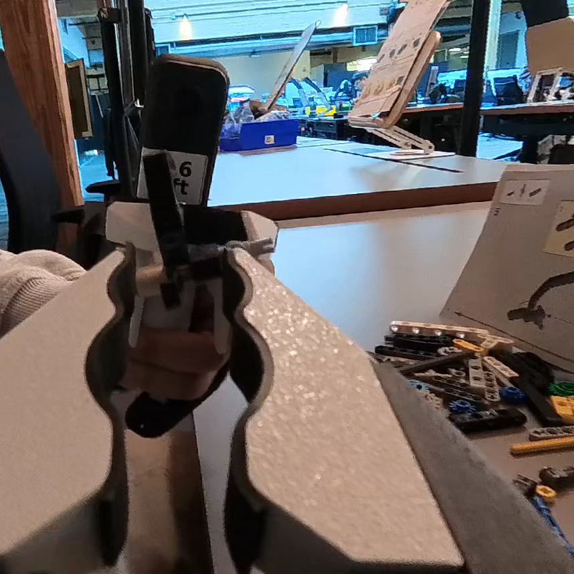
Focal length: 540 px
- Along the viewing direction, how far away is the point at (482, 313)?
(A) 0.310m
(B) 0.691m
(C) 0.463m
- C
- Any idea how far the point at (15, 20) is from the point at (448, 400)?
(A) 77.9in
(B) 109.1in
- A
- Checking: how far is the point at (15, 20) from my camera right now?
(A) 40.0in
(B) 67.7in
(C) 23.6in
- B
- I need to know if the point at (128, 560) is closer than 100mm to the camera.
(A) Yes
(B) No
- B
